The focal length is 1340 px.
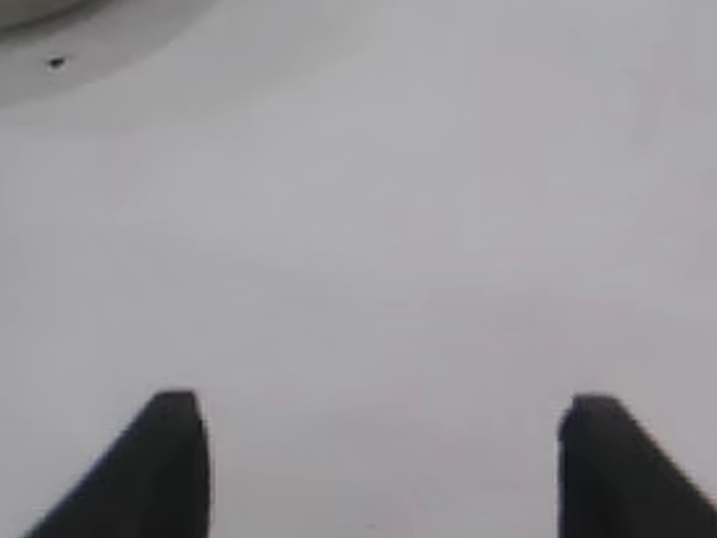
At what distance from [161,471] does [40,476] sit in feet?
0.84

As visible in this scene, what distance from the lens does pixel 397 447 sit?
1.158ft

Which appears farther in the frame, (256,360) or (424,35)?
(424,35)

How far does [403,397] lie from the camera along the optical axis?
0.36 meters

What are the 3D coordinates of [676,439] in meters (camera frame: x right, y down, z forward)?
(0.082, 0.044, 0.353)

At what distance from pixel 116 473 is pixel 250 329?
270 millimetres

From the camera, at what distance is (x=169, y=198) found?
1.321ft

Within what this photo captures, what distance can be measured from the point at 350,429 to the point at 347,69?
5.15 inches

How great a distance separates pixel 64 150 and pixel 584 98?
163mm

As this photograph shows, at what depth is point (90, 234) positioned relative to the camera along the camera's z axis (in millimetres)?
395

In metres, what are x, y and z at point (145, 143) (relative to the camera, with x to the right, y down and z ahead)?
(-0.066, -0.039, 0.415)

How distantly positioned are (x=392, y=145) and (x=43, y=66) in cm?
11.9

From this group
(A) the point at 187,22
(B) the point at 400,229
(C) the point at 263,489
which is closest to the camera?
(C) the point at 263,489

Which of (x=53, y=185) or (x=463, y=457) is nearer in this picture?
(x=463, y=457)

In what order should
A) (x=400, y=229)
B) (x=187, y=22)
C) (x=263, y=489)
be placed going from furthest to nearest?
(x=187, y=22) > (x=400, y=229) > (x=263, y=489)

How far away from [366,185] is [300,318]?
2.01 inches

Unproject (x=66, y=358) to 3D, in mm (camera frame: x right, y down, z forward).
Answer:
(-79, 24, 371)

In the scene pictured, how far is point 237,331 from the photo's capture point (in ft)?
1.23

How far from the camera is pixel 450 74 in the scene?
43.0 cm

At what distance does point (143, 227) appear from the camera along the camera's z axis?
39.6 cm

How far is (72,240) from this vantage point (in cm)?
39.4

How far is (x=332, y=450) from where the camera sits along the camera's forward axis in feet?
1.16

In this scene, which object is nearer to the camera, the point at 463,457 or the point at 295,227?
the point at 463,457
